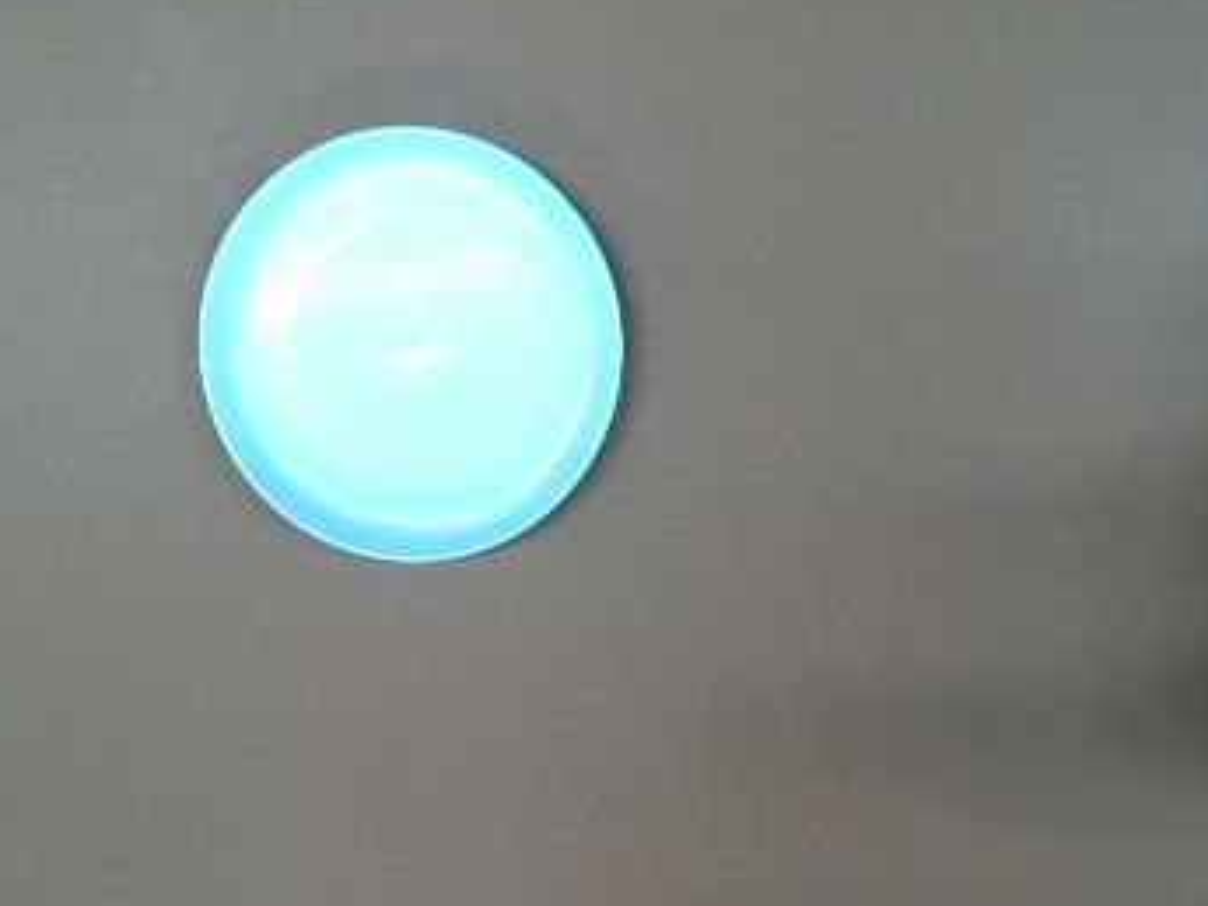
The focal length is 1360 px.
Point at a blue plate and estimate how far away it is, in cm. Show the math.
Pixel: (411, 330)
Edges: (411, 127), (411, 561)
Apparent size = 561 - 127 = 434 px
Real size ≈ 18.5 cm
Depth = focal length · real size / apparent size = 1360 · 18.5 / 434 = 58.0 cm
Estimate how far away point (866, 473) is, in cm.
60.3
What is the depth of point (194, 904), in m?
0.663
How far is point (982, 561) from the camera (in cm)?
60.9
